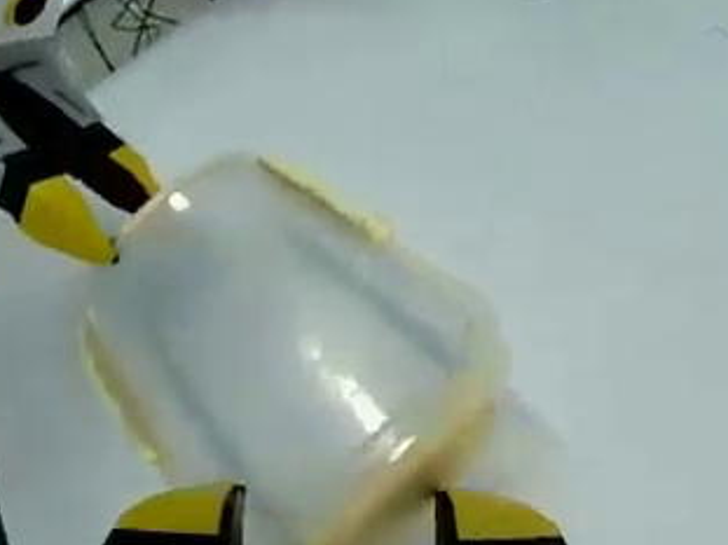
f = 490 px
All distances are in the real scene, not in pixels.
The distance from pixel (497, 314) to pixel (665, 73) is 21.5 centimetres.
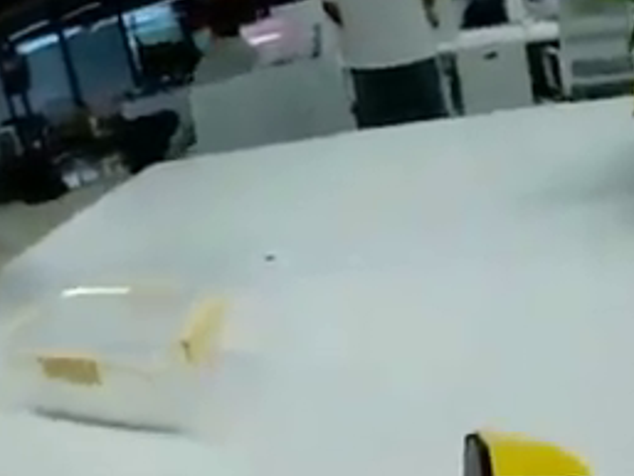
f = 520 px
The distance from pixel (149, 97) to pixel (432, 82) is 311.6 centimetres.
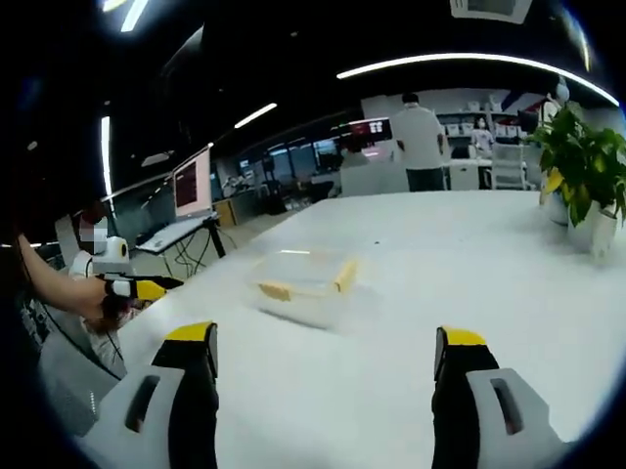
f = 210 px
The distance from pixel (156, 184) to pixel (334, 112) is 509.2 centimetres.
